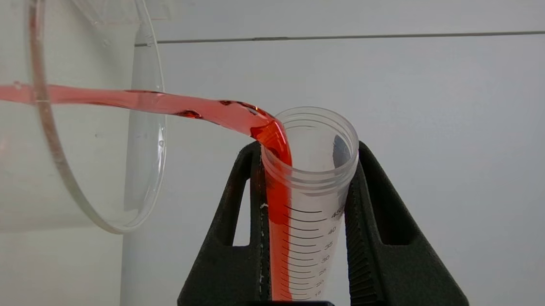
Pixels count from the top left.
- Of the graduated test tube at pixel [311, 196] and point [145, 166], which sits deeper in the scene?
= point [145, 166]
